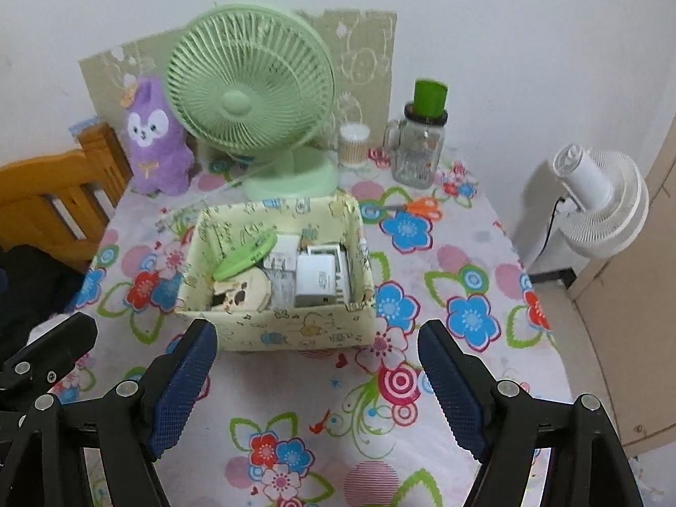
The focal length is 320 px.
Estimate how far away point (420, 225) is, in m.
0.47
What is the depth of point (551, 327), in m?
1.04
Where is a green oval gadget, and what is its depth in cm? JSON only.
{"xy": [248, 254], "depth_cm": 35.1}
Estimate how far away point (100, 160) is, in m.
0.52
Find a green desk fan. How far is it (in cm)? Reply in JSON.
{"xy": [248, 79], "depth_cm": 30.2}
